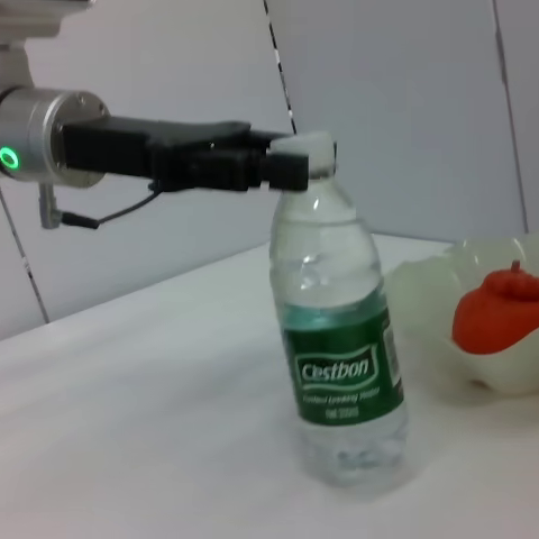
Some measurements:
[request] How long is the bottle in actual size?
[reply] 19 centimetres.
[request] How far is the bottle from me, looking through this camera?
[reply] 33 centimetres.
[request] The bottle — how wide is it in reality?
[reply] 5 centimetres.
